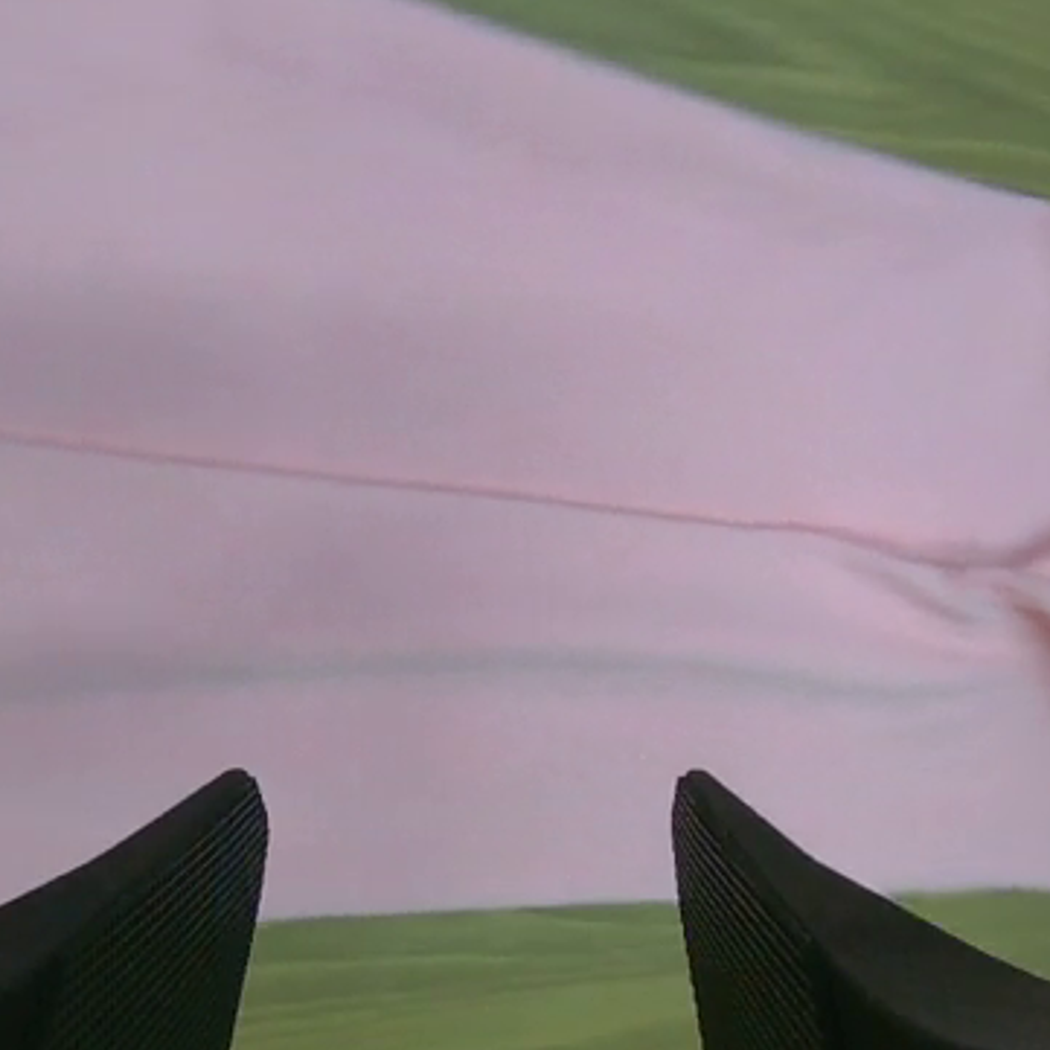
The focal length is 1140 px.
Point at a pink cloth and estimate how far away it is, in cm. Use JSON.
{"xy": [135, 367], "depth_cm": 22.3}
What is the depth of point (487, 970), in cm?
30.0
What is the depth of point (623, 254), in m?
0.26
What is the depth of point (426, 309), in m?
0.24
